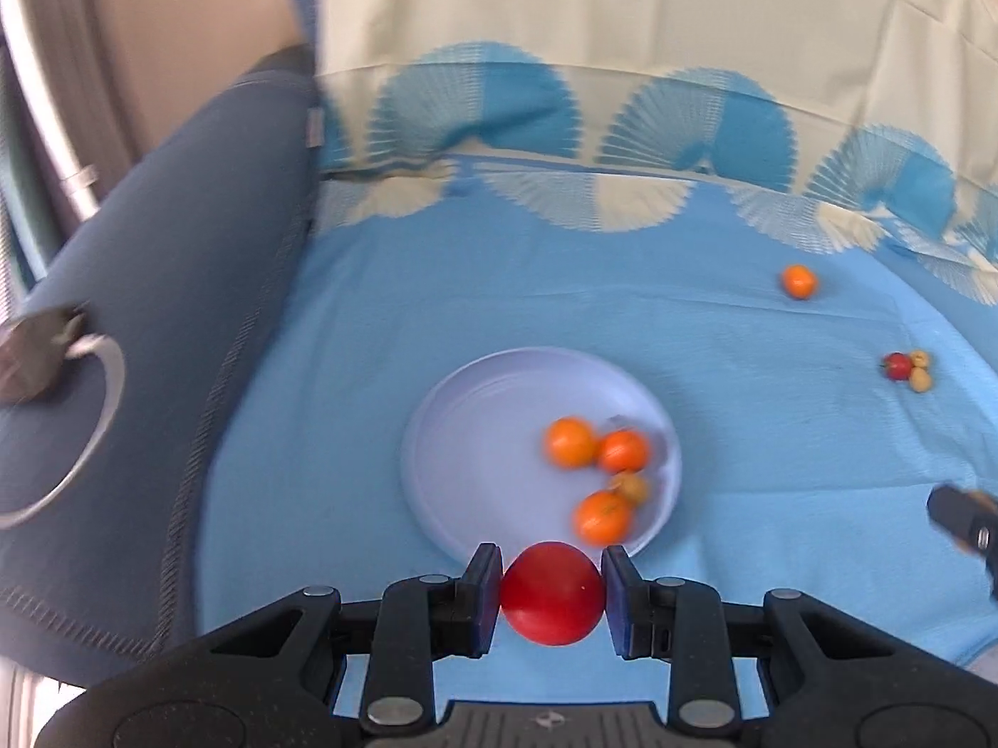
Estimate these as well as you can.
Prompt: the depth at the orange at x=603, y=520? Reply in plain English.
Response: From where the picture was taken, the orange at x=603, y=520 is about 34.5 centimetres away.

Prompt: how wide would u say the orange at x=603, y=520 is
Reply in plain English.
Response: A grasp on the orange at x=603, y=520 requires a jaw opening of about 3.8 centimetres.

